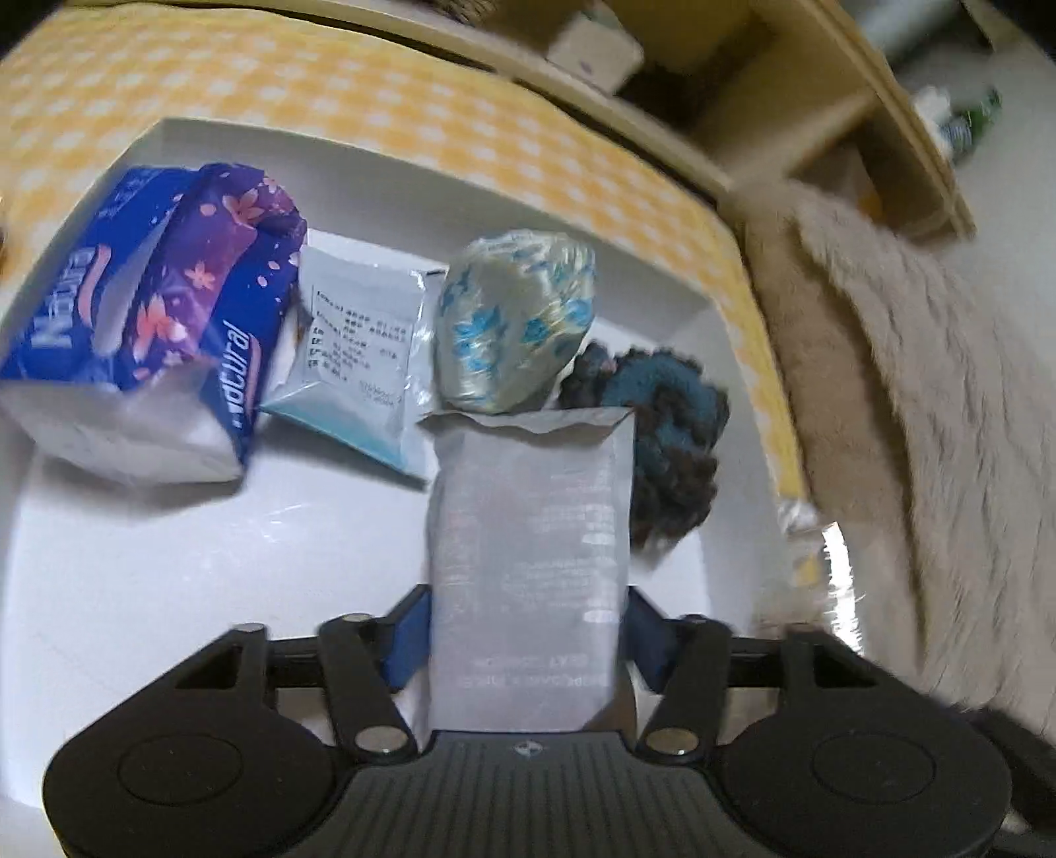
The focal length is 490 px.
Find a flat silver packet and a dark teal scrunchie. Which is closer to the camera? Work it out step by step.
Flat silver packet: at (528, 555), depth ≈ 14.2 cm
Dark teal scrunchie: at (660, 436), depth ≈ 19.1 cm
Comparison: 14.2 < 19.1
Closer: flat silver packet
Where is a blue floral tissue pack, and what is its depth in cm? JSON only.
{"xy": [152, 317], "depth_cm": 10.4}
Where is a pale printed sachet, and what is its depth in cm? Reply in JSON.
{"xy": [360, 357], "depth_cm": 17.7}
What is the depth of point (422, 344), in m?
0.20
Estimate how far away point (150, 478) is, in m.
0.12
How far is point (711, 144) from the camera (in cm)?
55.1
